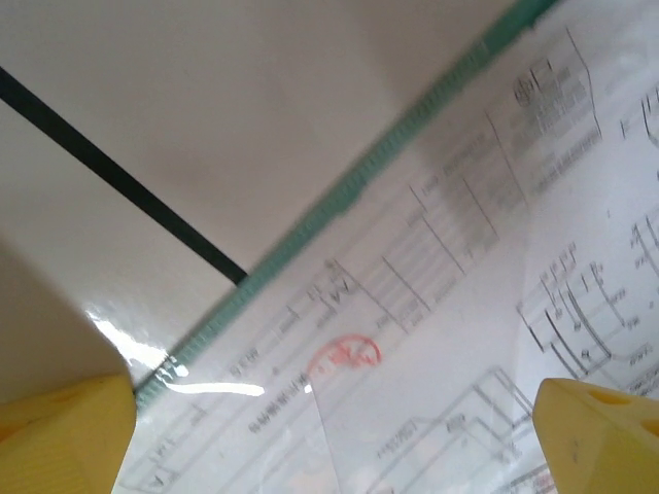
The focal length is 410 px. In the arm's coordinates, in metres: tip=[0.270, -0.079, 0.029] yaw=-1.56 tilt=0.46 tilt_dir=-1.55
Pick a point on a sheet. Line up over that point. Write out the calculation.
Sheet: pixel (490, 268)
Where the gripper would land: (300, 348)
Offset right in the picture ≈ 0.064 m
Offset up in the picture ≈ 0.010 m
Picture right, in the arm's axes = (cos(yaw), sin(yaw)) = (cos(-1.56), sin(-1.56)) = (0.011, -1.000)
Picture up, in the arm's axes = (-sin(yaw), cos(yaw)) = (1.000, 0.011)
Move = offset right * picture right + offset up * picture up = 0.064 * (0.011, -1.000) + 0.010 * (1.000, 0.011) = (0.011, -0.064) m
Target = tip + move = (0.270, -0.079) + (0.011, -0.064) = (0.281, -0.143) m
Length of the move = sqrt(0.011^2 + (-0.064)^2) = 0.065 m
Lined up to begin with (within 0.02 m)? 0.065 >= 0.02, so no
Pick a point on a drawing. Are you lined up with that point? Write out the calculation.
Drawing: pixel (445, 450)
Where the gripper would land: (300, 348)
Offset right in the picture ≈ 0.059 m
Offset up in the picture ≈ -0.072 m
Picture right, in the arm's axes = (cos(yaw), sin(yaw)) = (cos(-1.56), sin(-1.56)) = (0.011, -1.000)
Picture up, in the arm's axes = (-sin(yaw), cos(yaw)) = (1.000, 0.011)
Move = offset right * picture right + offset up * picture up = 0.059 * (0.011, -1.000) + (-0.072) * (1.000, 0.011) = (-0.071, -0.060) m
Target = tip + move = (0.270, -0.079) + (-0.071, -0.060) = (0.199, -0.139) m
Length of the move = sqrt((-0.071)^2 + (-0.060)^2) = 0.093 m
Lined up (within 0.02 m)? 0.093 >= 0.02, so no
